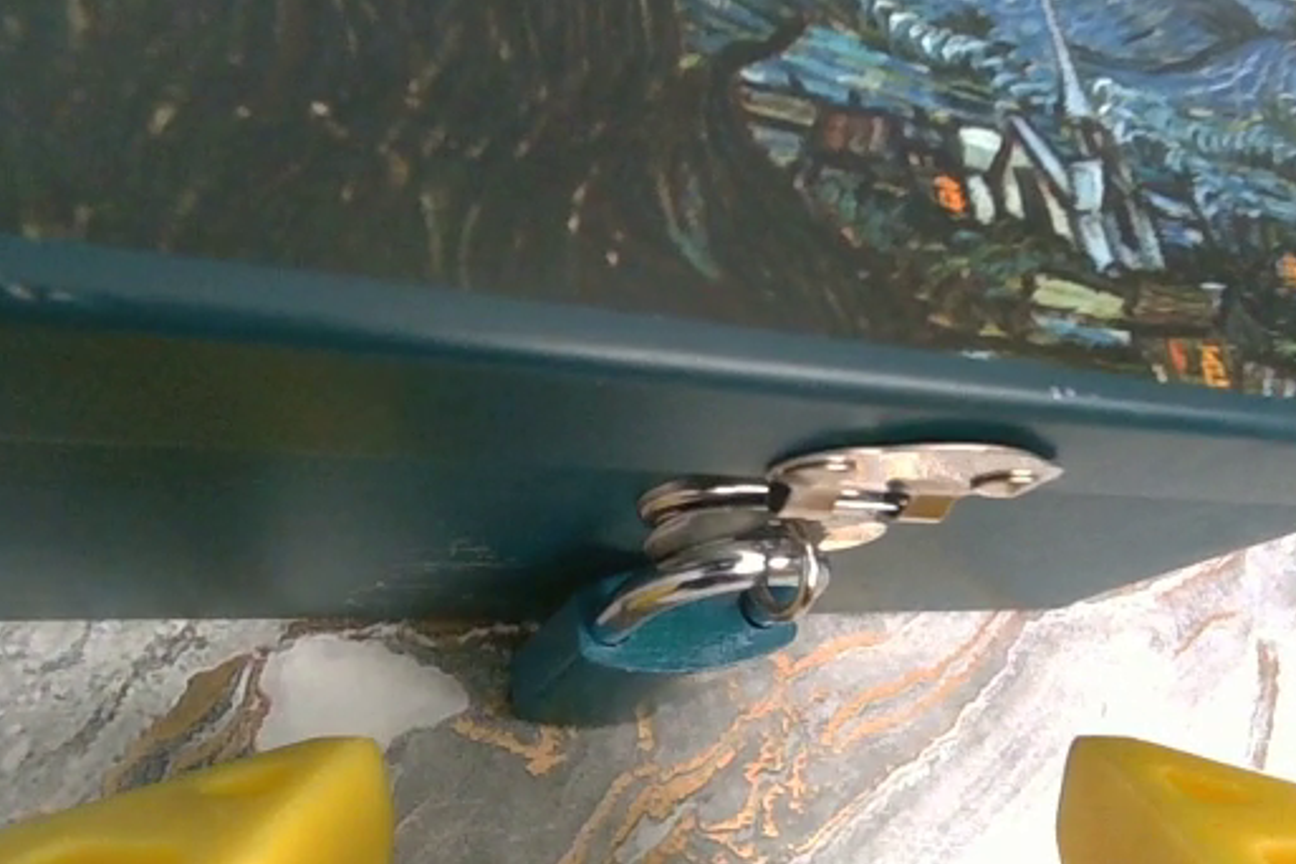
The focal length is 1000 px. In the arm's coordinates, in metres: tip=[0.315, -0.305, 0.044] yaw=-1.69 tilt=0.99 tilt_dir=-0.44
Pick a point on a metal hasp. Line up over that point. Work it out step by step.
Metal hasp: at (913, 483)
Where the gripper would land: (623, 818)
Offset right in the image ~ -0.002 m
Offset up in the image ~ 0.017 m
Image right, in the arm's axes = (cos(yaw), sin(yaw)) = (cos(-1.69), sin(-1.69)) = (-0.119, -0.993)
Image up, in the arm's axes = (-sin(yaw), cos(yaw)) = (0.993, -0.119)
Move = offset right * image right + offset up * image up = -0.002 * (-0.119, -0.993) + 0.017 * (0.993, -0.119) = (0.017, 0.000) m
Goal = tip + move = (0.315, -0.305) + (0.017, 0.000) = (0.332, -0.305) m
Distance to move = sqrt(0.017**2 + 0.000**2) = 0.017 m
Lined up before the move (within 0.02 m)? 0.017 < 0.02, so yes
